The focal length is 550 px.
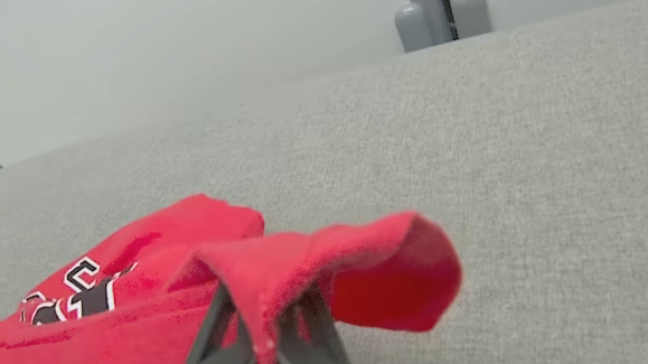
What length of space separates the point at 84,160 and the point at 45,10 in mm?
445

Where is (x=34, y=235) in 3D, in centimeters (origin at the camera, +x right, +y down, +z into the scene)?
(-25.0, 4.6, 44.7)

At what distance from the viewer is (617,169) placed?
268mm

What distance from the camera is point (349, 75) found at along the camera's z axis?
45.3cm

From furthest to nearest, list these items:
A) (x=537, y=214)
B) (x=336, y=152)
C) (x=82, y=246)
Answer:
(x=82, y=246) → (x=336, y=152) → (x=537, y=214)

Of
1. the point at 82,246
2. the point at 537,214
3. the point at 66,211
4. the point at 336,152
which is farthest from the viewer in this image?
the point at 66,211

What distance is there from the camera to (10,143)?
109.8cm

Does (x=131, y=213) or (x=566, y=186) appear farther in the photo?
(x=131, y=213)

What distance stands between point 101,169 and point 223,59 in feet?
1.320

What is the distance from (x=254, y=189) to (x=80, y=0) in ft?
2.036

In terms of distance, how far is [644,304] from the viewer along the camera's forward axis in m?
0.217

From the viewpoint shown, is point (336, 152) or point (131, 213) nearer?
point (336, 152)

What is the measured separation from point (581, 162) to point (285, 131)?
7.88 inches

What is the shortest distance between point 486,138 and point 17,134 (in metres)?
1.044

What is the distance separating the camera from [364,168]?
337 millimetres

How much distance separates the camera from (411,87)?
15.48 inches

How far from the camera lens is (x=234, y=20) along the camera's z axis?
79.9 cm

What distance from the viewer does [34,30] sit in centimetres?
87.1

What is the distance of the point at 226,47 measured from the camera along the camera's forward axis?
83.5cm

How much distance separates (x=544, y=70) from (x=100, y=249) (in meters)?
0.285

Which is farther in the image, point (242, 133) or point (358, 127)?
point (242, 133)

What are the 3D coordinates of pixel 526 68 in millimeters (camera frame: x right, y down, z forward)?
(122, -68, 359)

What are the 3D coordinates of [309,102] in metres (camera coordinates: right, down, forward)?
(-0.013, -0.061, 0.436)
